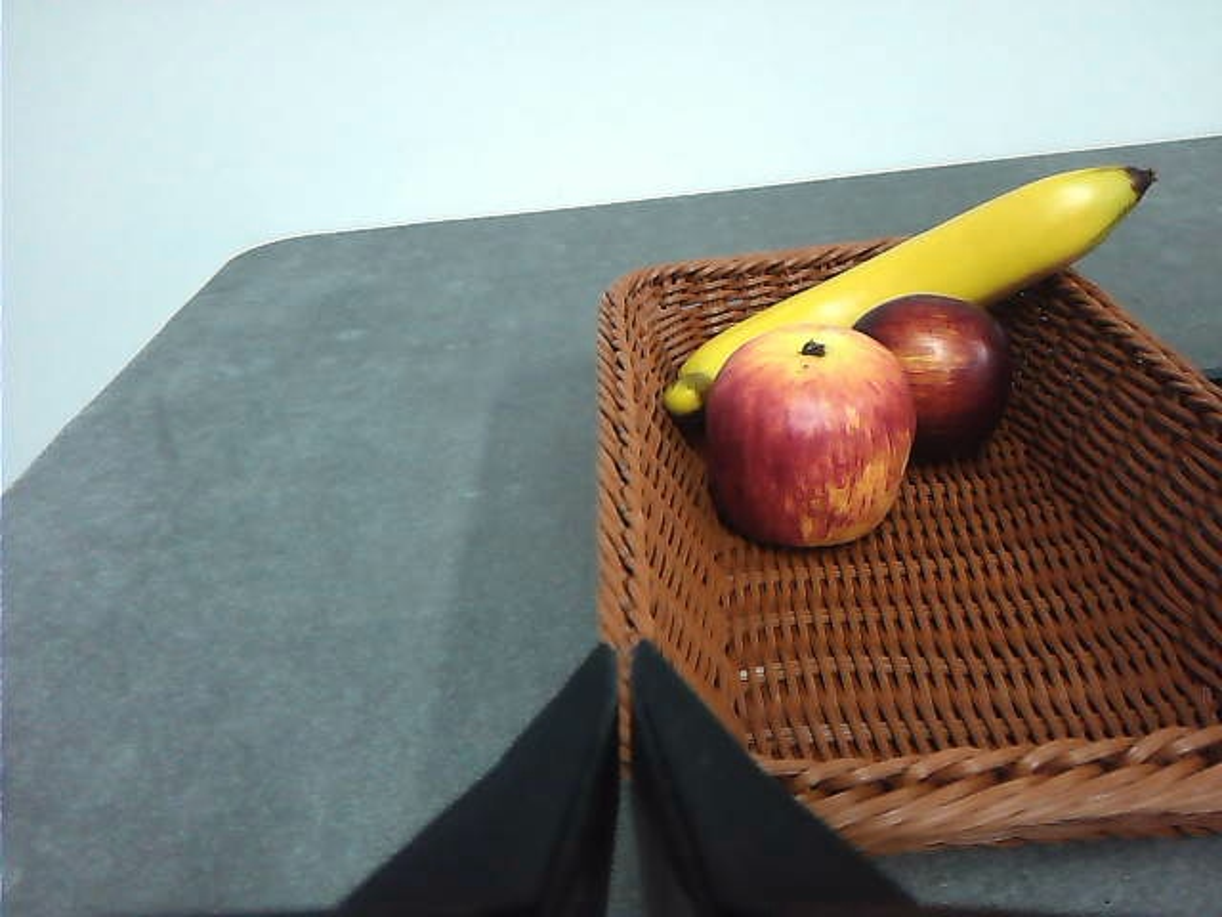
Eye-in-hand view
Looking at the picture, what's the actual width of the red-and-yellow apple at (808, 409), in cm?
6.5 centimetres.
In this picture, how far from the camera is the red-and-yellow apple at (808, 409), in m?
0.267 metres.
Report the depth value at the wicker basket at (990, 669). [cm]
25.5 centimetres.
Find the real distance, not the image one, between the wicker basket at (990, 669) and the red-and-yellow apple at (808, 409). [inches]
3.6 inches.
